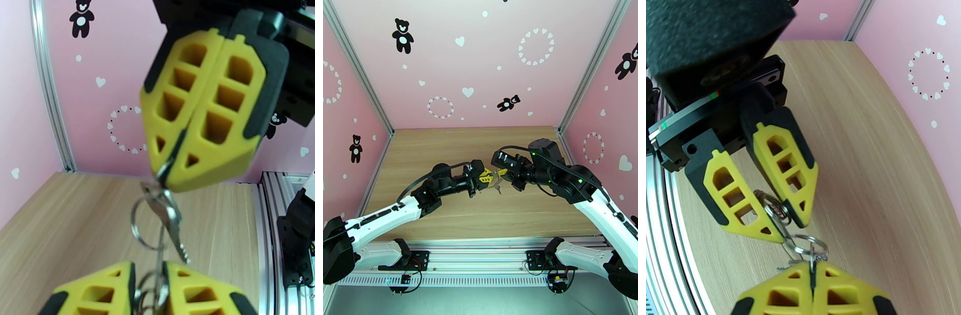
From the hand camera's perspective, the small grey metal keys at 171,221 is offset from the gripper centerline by two centimetres up.
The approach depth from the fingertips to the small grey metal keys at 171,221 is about one centimetre.
